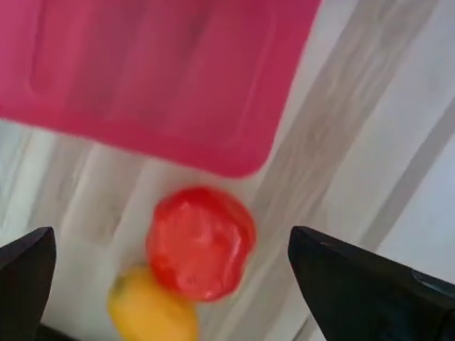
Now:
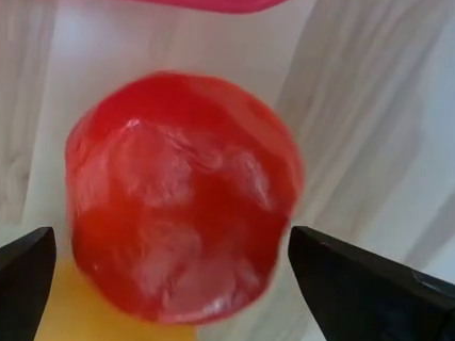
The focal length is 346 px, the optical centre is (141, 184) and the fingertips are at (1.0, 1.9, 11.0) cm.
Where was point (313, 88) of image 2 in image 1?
[269, 200]
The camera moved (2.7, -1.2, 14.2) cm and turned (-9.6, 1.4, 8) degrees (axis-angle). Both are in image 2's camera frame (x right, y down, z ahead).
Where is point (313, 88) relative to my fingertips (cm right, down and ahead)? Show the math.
Match in image 1: (269, 200)
Lens distortion: small
Without the rotation = (269, 200) rotated by (9.6, -1.4, -8) degrees = (258, 125)
Parallax in x = 258 − 313 = -55 px
Pixels from centre = 258 − 141 = 117 px
Depth = (focal length × move right − pixels from centre × move ahead) / parallax = (346 × 2.7 − 117 × 14.2) / (-55) = (934.2 − 1661.4) / (-55) = -727.2 / (-55) = 13.2 cm
Right of the camera = (x − centre x) × depth / focal length = (313 − 141) × 13.2 / 346 = 6.6 cm
Down from the camera = (y − centre y) × depth / focal length = (88 − 184) × 13.2 / 346 = -3.7 cm
From the fingertips = (right, down, depth) − fingertips = (6.6, -3.7, 13.2) − (1.0, 1.9, 11.0) = (5.6, -5.6, 2.2) cm
Between the fingers? no
